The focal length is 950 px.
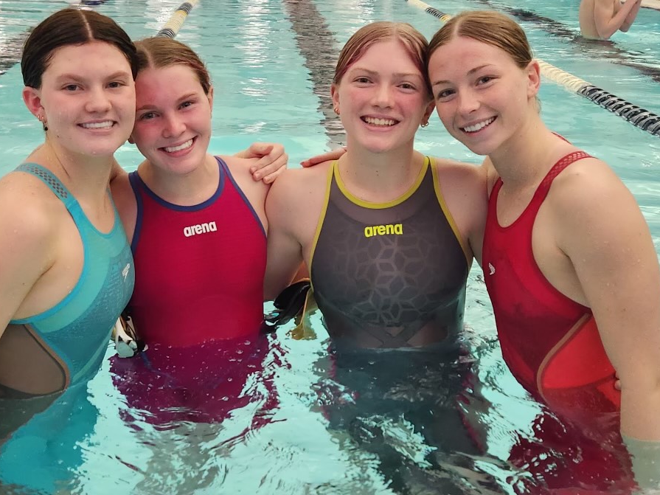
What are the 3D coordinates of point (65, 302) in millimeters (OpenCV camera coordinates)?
(-580, 119, 2054)

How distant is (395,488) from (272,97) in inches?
179

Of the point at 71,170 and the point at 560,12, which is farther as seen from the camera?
the point at 560,12

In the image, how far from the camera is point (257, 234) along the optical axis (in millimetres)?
2404

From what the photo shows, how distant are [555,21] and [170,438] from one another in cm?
877

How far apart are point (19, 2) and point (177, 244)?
32.3 feet

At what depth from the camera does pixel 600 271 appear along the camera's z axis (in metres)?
1.85

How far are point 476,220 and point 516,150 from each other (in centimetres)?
35

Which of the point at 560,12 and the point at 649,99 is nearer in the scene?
the point at 649,99

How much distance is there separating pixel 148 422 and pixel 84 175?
608 millimetres

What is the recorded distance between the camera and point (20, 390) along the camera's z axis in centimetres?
218

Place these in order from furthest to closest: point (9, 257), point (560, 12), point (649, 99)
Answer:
point (560, 12)
point (649, 99)
point (9, 257)

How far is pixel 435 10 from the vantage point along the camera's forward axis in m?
10.6

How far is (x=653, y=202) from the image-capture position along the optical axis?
14.2ft

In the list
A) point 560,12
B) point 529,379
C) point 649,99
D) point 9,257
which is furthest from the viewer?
point 560,12

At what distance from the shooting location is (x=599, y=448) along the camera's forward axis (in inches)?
80.3

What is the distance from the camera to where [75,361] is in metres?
2.19

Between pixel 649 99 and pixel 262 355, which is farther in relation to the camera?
pixel 649 99

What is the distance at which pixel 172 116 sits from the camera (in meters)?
2.17

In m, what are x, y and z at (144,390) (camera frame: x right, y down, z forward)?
(-0.46, 0.35, 2.34)

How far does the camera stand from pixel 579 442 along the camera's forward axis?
2072mm

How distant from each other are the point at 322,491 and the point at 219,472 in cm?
24

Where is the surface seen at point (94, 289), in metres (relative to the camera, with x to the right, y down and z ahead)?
(-0.53, 0.09, 2.10)
